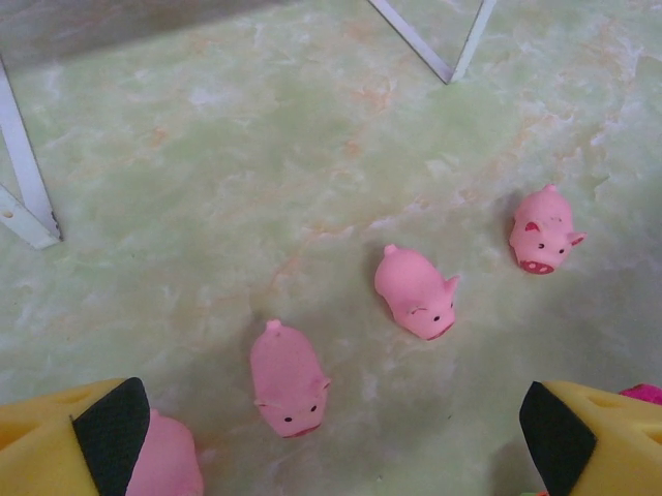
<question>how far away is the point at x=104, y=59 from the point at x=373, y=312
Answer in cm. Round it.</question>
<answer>25 centimetres</answer>
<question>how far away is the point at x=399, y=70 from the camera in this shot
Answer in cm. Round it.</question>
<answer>30 centimetres</answer>
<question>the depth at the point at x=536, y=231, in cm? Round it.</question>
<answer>22 centimetres</answer>
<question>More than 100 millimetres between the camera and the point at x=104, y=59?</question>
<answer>yes</answer>
